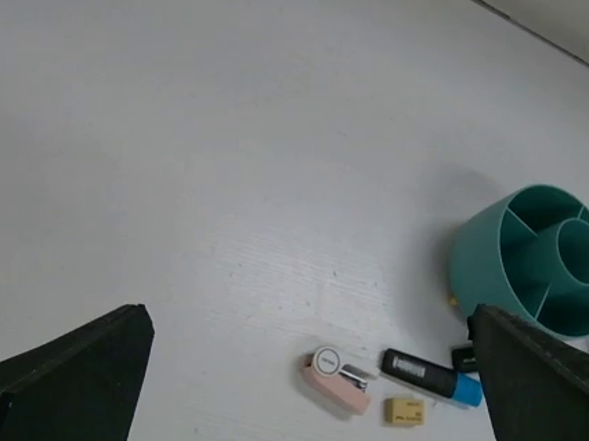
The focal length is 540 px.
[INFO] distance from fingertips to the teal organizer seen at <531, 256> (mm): 383
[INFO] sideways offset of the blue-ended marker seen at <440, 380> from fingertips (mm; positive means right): 106
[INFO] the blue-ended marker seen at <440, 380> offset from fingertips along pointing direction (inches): 6
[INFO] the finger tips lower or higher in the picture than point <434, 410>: higher
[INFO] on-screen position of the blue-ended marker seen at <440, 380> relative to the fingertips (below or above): below
